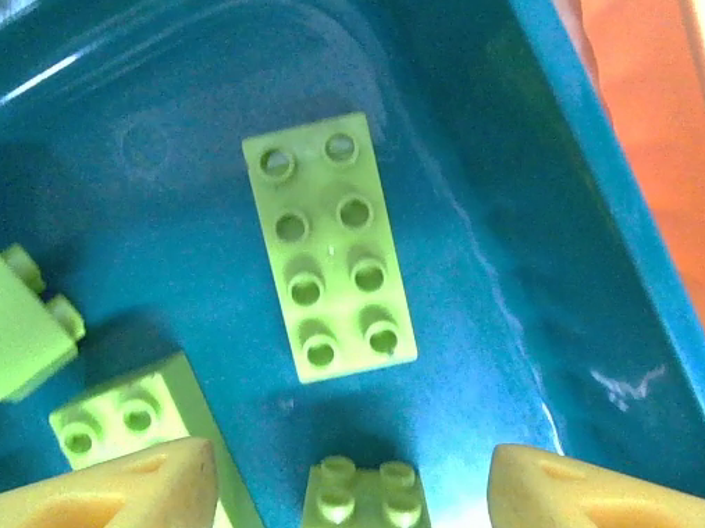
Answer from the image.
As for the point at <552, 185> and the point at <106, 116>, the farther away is the point at <106, 116>.
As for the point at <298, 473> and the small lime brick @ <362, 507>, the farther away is the point at <298, 473>.
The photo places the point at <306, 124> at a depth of 141mm.
